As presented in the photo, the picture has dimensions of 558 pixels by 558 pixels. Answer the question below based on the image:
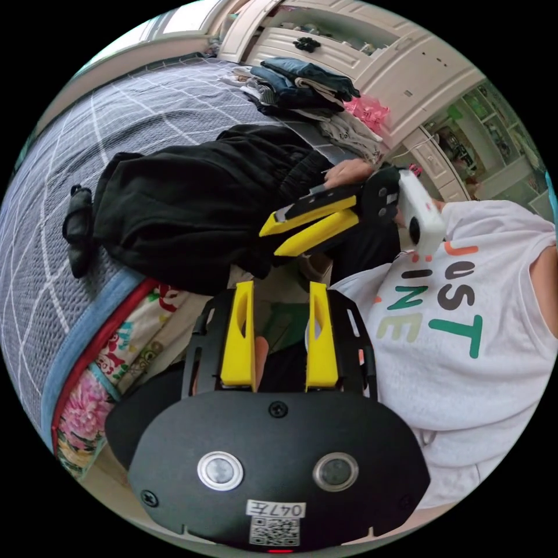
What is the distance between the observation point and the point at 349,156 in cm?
53.9

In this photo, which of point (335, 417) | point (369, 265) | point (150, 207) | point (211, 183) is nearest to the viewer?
point (335, 417)

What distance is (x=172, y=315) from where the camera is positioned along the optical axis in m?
0.180

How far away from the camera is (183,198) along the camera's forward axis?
0.536 ft

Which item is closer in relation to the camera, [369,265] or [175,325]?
[175,325]

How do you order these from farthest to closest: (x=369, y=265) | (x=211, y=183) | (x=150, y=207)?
1. (x=369, y=265)
2. (x=211, y=183)
3. (x=150, y=207)

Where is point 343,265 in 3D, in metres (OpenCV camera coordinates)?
(0.168, -0.046, 0.414)

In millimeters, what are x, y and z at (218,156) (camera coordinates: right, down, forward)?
(-92, -187, 187)

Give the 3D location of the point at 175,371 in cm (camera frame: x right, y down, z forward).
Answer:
(-15.0, 12.6, 18.4)

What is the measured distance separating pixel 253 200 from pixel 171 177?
0.118 metres

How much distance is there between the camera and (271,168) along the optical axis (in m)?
0.241

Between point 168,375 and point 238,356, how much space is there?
0.198 m

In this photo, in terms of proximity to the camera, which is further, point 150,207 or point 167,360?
point 167,360

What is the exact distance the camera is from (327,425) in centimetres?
4.0

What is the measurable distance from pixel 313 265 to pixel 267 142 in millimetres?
526

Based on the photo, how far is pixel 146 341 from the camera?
0.157m

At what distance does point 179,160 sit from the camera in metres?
0.150

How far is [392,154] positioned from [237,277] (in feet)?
4.305

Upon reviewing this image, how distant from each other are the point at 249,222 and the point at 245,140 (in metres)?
0.175

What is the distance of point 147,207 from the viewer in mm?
139

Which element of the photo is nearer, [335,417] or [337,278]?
[335,417]

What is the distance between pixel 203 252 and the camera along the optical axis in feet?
0.601

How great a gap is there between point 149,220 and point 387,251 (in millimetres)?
476
